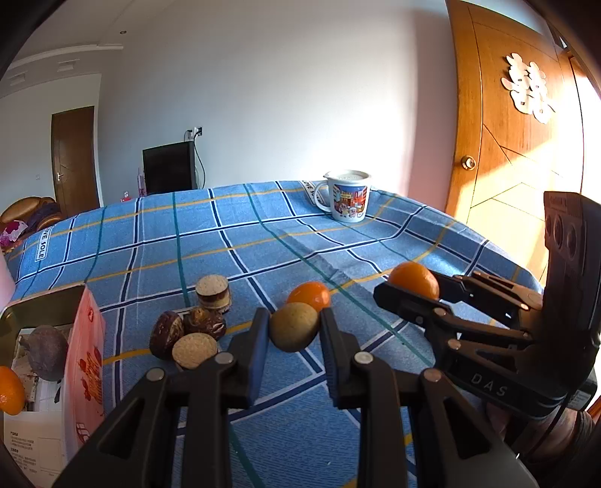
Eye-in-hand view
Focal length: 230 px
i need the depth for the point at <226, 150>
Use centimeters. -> The point at <226, 150> sits about 142.3 cm away.
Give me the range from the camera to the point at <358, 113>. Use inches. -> Roughly 38.3 in from the viewpoint.
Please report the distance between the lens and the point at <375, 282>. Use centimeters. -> The point at <375, 282> sits about 26.5 cm away.
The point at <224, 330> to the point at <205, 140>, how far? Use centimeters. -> Roughly 170.1 cm.
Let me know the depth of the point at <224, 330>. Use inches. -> It's 7.1 in away.
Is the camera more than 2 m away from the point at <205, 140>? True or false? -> false
